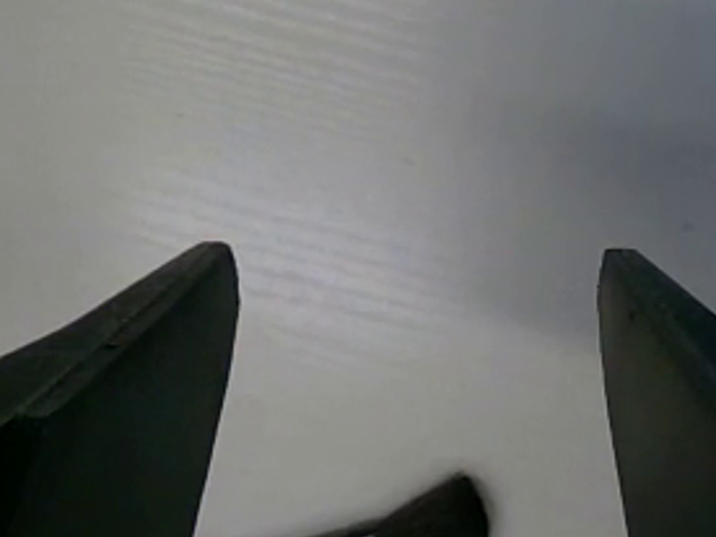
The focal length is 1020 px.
Query: the depth at the spot at pixel column 600, row 478?
Result: 290mm.
Query: Looking at this photo, what's the depth of the spot at pixel column 229, row 424?
Result: 308mm.
Query: Taking depth into account, what's the distance between the spot at pixel column 198, row 66 and the spot at pixel column 284, row 377?
Result: 91mm.
